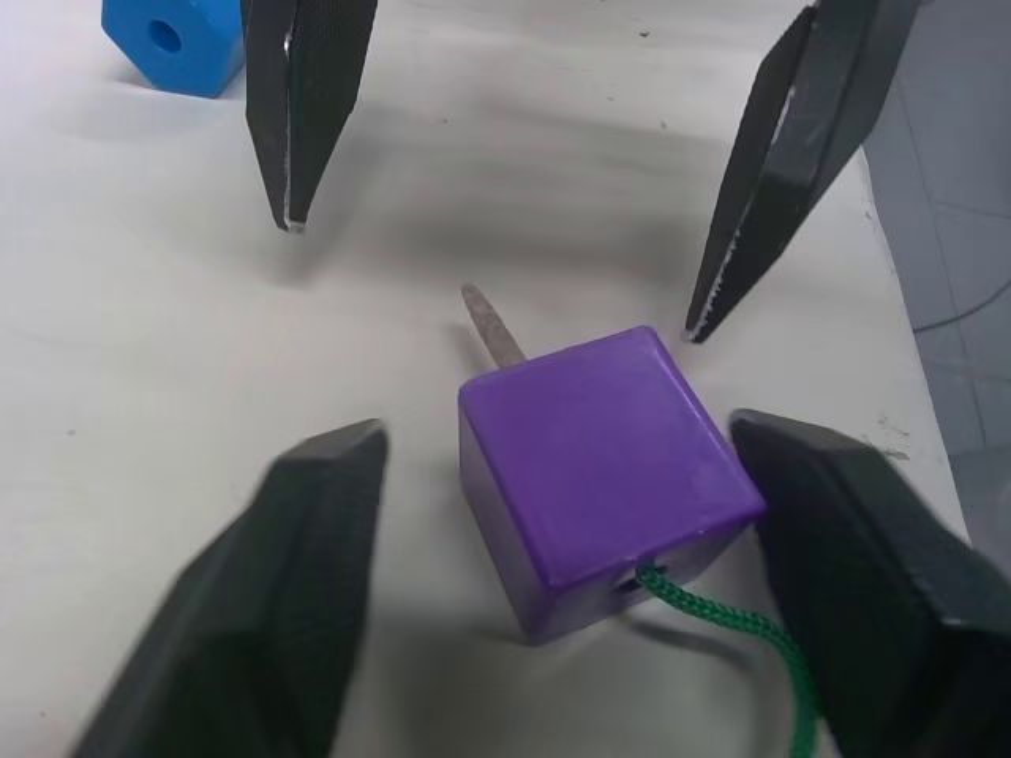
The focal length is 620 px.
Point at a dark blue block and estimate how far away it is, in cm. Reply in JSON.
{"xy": [166, 40], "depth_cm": 14.9}
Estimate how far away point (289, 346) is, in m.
0.12
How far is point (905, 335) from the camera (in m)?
0.12
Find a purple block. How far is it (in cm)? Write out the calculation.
Pixel: (602, 476)
Edge pixels: (551, 354), (641, 564)
Apparent size = √((641 − 551)² + (564 − 354)²) = 228 px
Real size ≈ 3.1 cm
Depth = focal length × real size ÷ apparent size = 620 × 3.1 ÷ 228 = 8.4 cm
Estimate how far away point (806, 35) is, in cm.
8.9
